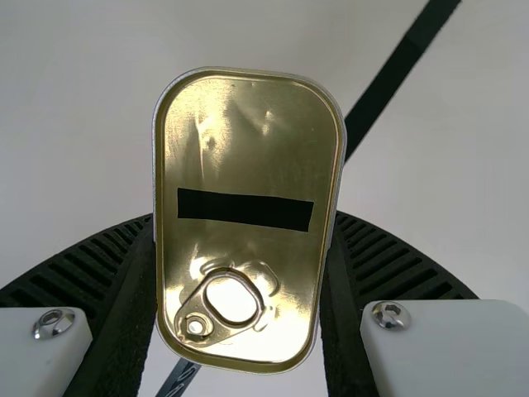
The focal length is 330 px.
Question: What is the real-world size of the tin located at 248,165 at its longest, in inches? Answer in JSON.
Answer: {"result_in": 3.7}

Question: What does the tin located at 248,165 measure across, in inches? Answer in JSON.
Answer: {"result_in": 2.1}

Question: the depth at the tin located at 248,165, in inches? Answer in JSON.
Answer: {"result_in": 3.7}

